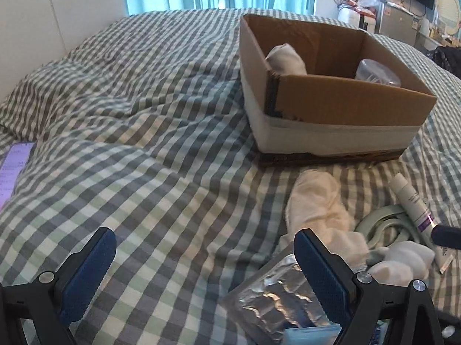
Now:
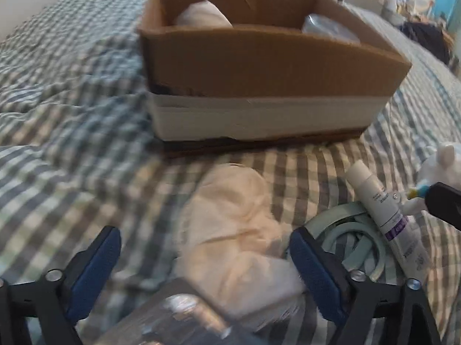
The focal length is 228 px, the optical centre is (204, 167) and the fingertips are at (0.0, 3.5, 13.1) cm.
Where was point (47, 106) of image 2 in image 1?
[148, 115]
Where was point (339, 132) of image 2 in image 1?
[384, 153]
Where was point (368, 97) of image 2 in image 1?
[406, 127]
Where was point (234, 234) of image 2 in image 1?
[324, 215]
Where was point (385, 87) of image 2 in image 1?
[418, 119]
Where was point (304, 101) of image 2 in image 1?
[363, 129]
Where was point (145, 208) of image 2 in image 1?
[254, 202]
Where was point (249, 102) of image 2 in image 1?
[329, 128]
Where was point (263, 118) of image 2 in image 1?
[335, 140]
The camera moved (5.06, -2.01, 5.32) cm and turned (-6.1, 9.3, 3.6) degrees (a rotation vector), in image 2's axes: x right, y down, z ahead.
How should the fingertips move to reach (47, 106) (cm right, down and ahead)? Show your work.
Same point in image 1: (148, 115)
Lens distortion: too large to triangulate
Depth by eye ≈ 19.1 cm
Right of the camera ≈ -16.4 cm
Down from the camera ≈ -6.4 cm
From the fingertips = (right, down, depth) - fingertips = (-16.4, -6.4, 19.1) - (0.0, 3.5, 13.1) = (-16.4, -9.9, 6.0) cm
Between the fingers? no
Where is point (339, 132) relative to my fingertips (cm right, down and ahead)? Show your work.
Same point in image 1: (384, 153)
Lens distortion: too large to triangulate
Depth by eye ≈ 18.6 cm
Right of the camera ≈ 12.7 cm
Down from the camera ≈ -3.3 cm
From the fingertips = (right, down, depth) - fingertips = (12.7, -3.3, 18.6) - (0.0, 3.5, 13.1) = (12.7, -6.8, 5.5) cm
Between the fingers? no
